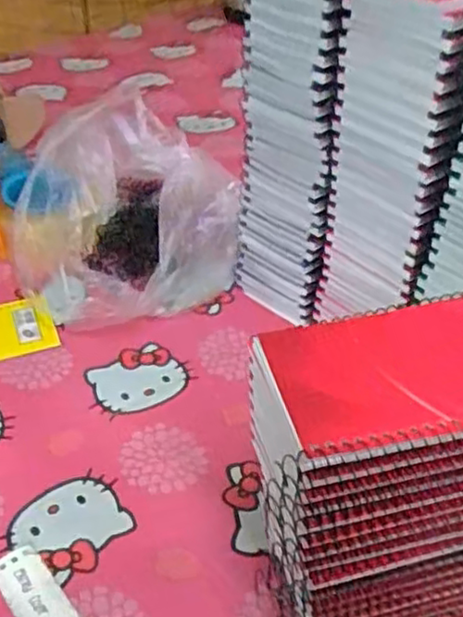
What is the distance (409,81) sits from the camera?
437mm

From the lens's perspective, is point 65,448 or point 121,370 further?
point 121,370

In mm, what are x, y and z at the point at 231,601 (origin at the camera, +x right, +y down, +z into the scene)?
(0, 187, 418)

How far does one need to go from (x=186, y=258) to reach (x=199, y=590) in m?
0.311

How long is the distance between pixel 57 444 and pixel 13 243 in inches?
9.89

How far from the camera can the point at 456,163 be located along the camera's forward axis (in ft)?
1.454

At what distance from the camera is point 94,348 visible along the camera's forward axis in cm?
60.1

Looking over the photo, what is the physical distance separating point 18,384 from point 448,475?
38.3cm

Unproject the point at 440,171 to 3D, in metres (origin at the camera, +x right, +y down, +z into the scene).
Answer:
(0.135, -0.087, 0.457)

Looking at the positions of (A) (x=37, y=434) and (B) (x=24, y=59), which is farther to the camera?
(B) (x=24, y=59)

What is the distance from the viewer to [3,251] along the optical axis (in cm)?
72.6

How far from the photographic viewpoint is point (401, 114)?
0.452m

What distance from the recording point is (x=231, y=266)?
67.6 centimetres

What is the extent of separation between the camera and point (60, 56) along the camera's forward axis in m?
1.202

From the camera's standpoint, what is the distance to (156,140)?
80.4cm

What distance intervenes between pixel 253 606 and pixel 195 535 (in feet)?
0.207

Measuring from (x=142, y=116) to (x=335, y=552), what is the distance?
0.595 m

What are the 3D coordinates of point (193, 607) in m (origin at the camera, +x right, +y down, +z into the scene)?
(-0.024, 0.188, 0.413)

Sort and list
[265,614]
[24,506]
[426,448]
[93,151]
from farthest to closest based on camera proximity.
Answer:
[93,151] > [24,506] > [265,614] > [426,448]

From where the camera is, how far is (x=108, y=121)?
0.792 metres

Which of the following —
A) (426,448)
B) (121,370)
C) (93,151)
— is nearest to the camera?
(426,448)

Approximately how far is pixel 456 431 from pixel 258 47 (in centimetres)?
36.5

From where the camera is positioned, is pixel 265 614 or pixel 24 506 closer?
pixel 265 614
